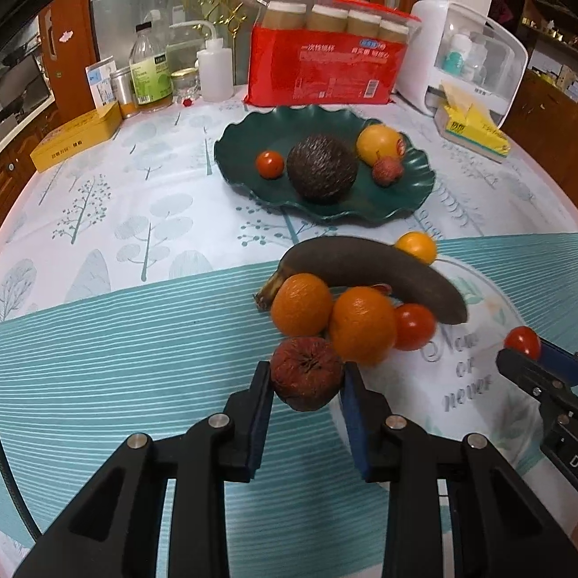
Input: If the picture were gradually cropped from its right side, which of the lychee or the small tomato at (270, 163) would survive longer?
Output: the small tomato
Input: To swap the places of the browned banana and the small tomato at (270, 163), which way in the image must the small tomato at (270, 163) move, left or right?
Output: right
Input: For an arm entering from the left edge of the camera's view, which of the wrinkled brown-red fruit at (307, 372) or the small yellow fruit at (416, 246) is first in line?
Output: the wrinkled brown-red fruit
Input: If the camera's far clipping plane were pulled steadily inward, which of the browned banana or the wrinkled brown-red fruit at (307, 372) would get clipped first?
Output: the browned banana
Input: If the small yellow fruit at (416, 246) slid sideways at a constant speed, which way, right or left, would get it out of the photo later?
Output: left
